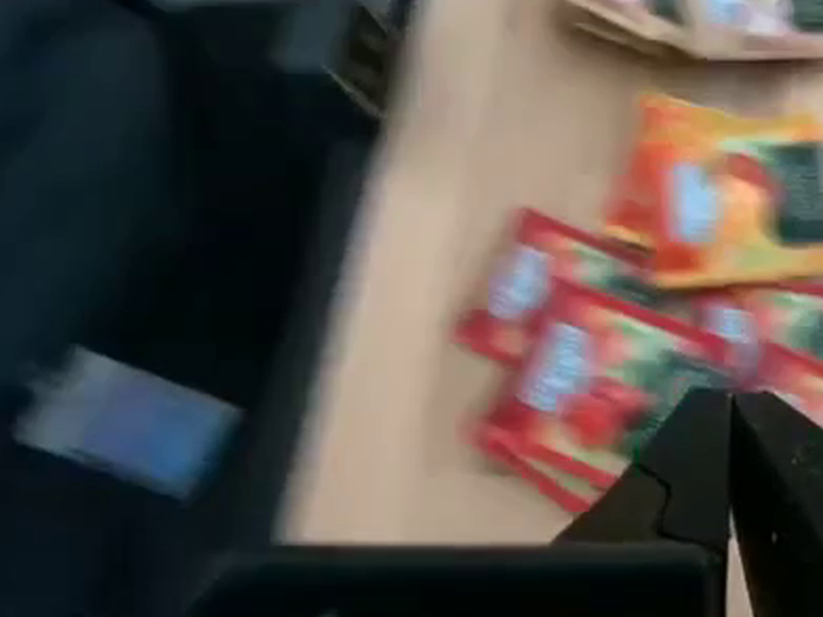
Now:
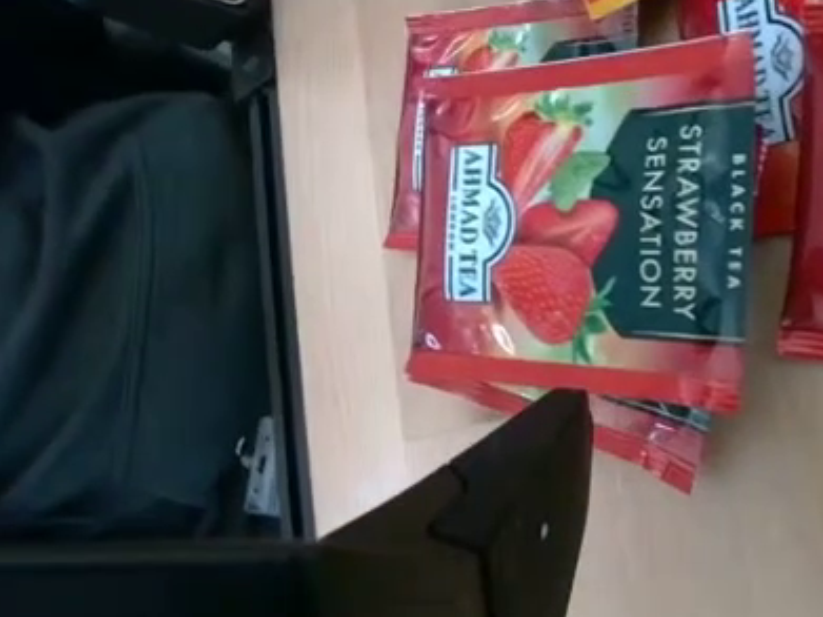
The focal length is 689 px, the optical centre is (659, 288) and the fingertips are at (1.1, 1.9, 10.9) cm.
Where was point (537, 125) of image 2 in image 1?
[616, 333]
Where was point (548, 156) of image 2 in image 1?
[618, 353]
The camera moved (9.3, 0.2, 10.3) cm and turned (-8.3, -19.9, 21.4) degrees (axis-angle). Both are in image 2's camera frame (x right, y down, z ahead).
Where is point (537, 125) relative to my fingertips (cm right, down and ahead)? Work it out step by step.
Match in image 1: (616, 333)
Lens distortion: small
Without the rotation = (616, 333) rotated by (8.3, 19.9, -21.4) degrees = (857, 201)
Parallax in x = 857 - 537 = 320 px
Pixels from centre = 857 - 659 = 198 px
Depth = (focal length · move right - pixels from centre · move ahead) / parallax = (689 · 9.3 - 198 · 10.3) / 320 = (6407.7 - 2039.4) / 320 = 4368.3 / 320 = 13.7 cm
Right of the camera = (x - centre x) · depth / focal length = (537 - 659) · 13.7 / 689 = -2.4 cm
Down from the camera = (y - centre y) · depth / focal length = (125 - 288) · 13.7 / 689 = -3.2 cm
Offset = (right, down, depth) - fingertips = (-2.4, -3.2, 13.7) - (1.1, 1.9, 10.9) = (-3.5, -5.1, 2.8) cm
Between the fingers? no
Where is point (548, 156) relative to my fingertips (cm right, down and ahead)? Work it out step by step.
Match in image 1: (618, 353)
Lens distortion: small
Without the rotation = (618, 353) rotated by (8.3, 19.9, -21.4) degrees = (866, 220)
Parallax in x = 866 - 548 = 318 px
Pixels from centre = 866 - 659 = 207 px
Depth = (focal length · move right - pixels from centre · move ahead) / parallax = (689 · 9.3 - 207 · 10.3) / 318 = (6407.7 - 2132.1) / 318 = 4275.6 / 318 = 13.4 cm
Right of the camera = (x - centre x) · depth / focal length = (548 - 659) · 13.4 / 689 = -2.2 cm
Down from the camera = (y - centre y) · depth / focal length = (156 - 288) · 13.4 / 689 = -2.6 cm
Offset = (right, down, depth) - fingertips = (-2.2, -2.6, 13.4) - (1.1, 1.9, 10.9) = (-3.3, -4.5, 2.5) cm
Between the fingers? no
